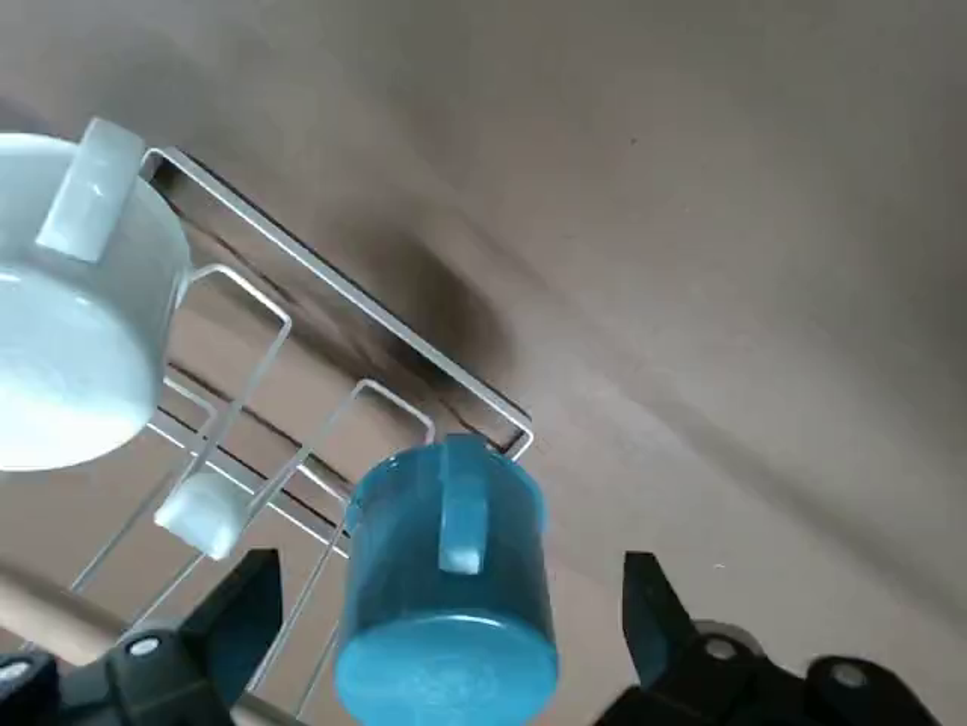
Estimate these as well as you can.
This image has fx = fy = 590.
Query: Of the cup rack near (351, 292) and the blue cup near (447, 590), which do my fingertips lie closer to?
Result: The blue cup.
